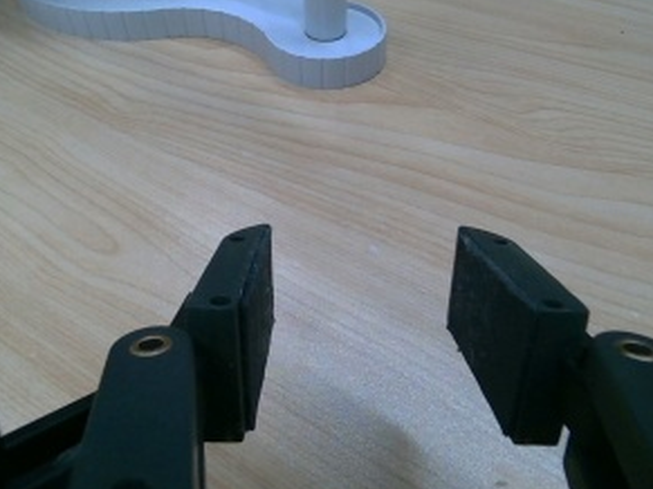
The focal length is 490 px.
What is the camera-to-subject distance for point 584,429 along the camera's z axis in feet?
0.223

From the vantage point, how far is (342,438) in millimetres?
124

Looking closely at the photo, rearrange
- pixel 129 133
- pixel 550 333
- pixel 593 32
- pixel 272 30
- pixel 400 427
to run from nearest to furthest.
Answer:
pixel 550 333 < pixel 400 427 < pixel 129 133 < pixel 272 30 < pixel 593 32

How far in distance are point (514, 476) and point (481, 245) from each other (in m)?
0.064

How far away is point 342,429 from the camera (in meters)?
0.125

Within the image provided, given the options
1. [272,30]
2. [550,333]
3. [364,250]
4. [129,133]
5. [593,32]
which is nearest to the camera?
[550,333]

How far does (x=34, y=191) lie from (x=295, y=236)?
0.100 m

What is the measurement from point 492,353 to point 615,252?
105 mm

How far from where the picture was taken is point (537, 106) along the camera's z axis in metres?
0.218

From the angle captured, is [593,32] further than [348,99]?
Yes

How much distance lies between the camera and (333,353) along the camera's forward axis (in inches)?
5.48

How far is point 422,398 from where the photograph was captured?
13.1 centimetres

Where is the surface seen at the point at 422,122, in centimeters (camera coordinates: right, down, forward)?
(4.1, -5.2, 21.0)

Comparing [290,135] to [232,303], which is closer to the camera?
[232,303]

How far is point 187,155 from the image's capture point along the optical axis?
194 millimetres

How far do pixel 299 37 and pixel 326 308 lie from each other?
0.464 feet

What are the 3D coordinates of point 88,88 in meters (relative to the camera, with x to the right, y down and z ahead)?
(-0.110, -0.072, 0.224)

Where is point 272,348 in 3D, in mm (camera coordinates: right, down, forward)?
(-15, 30, 140)

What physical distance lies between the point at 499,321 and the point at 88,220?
14.5 centimetres

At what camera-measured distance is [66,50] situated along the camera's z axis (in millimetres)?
245

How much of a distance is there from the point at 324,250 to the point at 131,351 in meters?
0.101

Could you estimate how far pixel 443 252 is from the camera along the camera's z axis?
0.537ft

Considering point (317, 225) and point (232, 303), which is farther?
point (317, 225)
